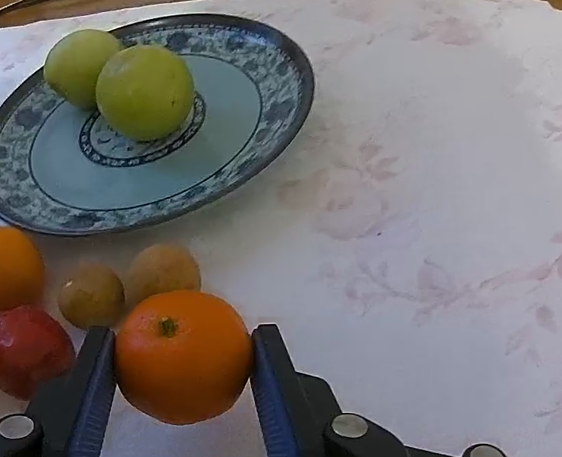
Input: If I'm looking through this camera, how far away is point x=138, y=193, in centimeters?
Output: 19.4 centimeters
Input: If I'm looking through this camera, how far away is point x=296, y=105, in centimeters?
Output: 20.5 centimeters
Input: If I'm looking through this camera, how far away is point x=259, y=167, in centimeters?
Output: 17.6 centimeters
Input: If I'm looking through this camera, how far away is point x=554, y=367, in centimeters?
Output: 13.6 centimeters
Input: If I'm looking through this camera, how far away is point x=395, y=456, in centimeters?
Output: 7.5 centimeters
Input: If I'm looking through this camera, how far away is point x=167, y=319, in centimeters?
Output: 10.8 centimeters
